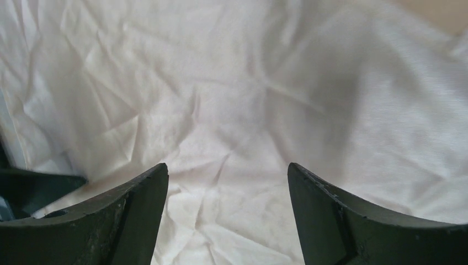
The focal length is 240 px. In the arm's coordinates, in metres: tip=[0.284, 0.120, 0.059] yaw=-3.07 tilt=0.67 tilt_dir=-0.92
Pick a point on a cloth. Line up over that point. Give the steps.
Cloth: pixel (224, 88)
Going straight down, the gripper lands at: (251, 143)
Offset right in the picture ≈ -0.022 m
Offset up in the picture ≈ 0.043 m
Picture right, in the arm's axes = (cos(yaw), sin(yaw)) = (cos(-3.07), sin(-3.07)) = (-0.997, -0.072)
Picture up, in the arm's axes = (-sin(yaw), cos(yaw)) = (0.072, -0.997)
Move = offset right × picture right + offset up × picture up = -0.022 × (-0.997, -0.072) + 0.043 × (0.072, -0.997) = (0.025, -0.041) m
New position = tip + move = (0.284, 0.120) + (0.025, -0.041) = (0.309, 0.079) m
Distance to move = √(0.025² + (-0.041)²) = 0.048 m
Already lined up (within 0.02 m)? 0.048 ≥ 0.02, so no
